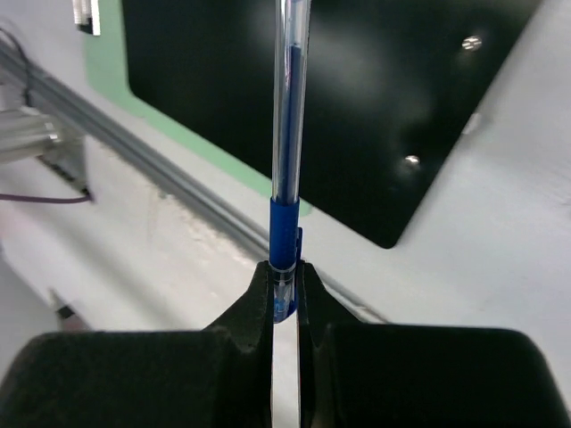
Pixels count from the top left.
Input: What depth would a depth sensor at the camera report for the surface at (434, 147), in millimetres? Roughly is fine. Digits only.
Output: 218
Input: Based on this photo, what's the distance between the surface at (171, 206) and the surface at (101, 210), in millimetres? Roughly is fine. Digits only.
Output: 172
Input: Quick one: depth of the surface at (87, 262), in millimetres? Roughly is fine. Digits only.
Output: 619
Input: Measure the straight-line distance from the surface at (115, 161) to the surface at (371, 240). (Unit: millimetres) Roughly is fine. Digits only.
Output: 332
Input: Work out how far the surface at (115, 161) is from the camera's viewpoint. (Unit: millimetres) Roughly is fine. Digits only.
Output: 430
